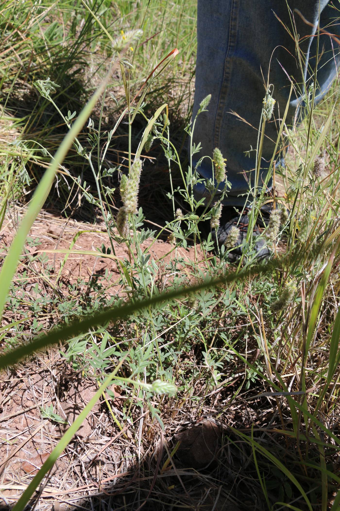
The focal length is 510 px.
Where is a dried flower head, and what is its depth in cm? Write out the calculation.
Position in the image: (132, 187)
Endpoints: (128, 212), (137, 158)
Size in pixels = √((137 - 128)² + (212 - 158)²) = 55 px
Actual size ≈ 5.7 cm
Distance = focal length × actual size / size in pixels = 510 × 5.7 / 55 = 52.9 cm
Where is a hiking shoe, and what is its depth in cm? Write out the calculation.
Position in the image: (239, 236)
Endpoints: (222, 210), (263, 259)
Size in pixels = √((263 - 222)² + (259 - 210)²) = 64 px
Actual size ≈ 11.1 cm
Distance = focal length × actual size / size in pixels = 510 × 11.1 / 64 = 88.5 cm
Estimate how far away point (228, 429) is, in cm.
59.9
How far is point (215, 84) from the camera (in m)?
0.78
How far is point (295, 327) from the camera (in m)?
0.61
